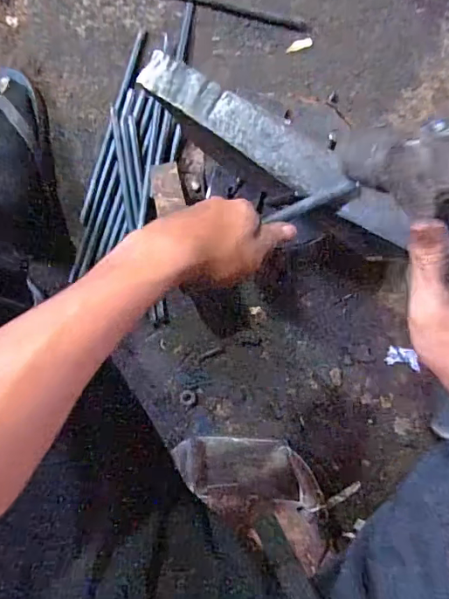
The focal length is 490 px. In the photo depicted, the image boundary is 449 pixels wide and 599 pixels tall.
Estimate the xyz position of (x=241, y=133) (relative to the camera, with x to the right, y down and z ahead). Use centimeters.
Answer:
(1.5, -14.5, 41.9)

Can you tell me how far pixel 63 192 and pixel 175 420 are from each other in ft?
1.320

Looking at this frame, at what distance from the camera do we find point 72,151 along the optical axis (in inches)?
29.15

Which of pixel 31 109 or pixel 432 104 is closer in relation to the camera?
pixel 31 109

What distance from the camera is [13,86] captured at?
0.695 m

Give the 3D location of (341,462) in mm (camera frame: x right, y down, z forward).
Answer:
(197, 274, 824)

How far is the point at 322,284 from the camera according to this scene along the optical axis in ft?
2.606

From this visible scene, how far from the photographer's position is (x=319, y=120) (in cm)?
57.5

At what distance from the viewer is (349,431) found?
2.699ft

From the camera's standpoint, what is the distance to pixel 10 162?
2.306 ft

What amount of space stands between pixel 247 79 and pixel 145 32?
16.9cm

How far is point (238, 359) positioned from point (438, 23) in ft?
2.101

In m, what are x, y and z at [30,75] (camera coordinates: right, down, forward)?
(-0.295, -0.340, 0.732)

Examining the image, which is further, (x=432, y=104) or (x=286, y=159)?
(x=432, y=104)

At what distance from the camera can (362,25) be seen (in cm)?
77.5

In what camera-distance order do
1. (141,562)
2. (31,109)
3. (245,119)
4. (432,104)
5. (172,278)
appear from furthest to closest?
(432,104), (31,109), (245,119), (141,562), (172,278)

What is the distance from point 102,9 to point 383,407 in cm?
77.9

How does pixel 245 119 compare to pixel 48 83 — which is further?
pixel 48 83

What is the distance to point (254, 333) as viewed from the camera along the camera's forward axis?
80.7 cm

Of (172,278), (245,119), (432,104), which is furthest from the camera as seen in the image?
(432,104)

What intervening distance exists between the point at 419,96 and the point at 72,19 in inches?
22.08

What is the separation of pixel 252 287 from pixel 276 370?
0.147m

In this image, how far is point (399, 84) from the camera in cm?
78.8
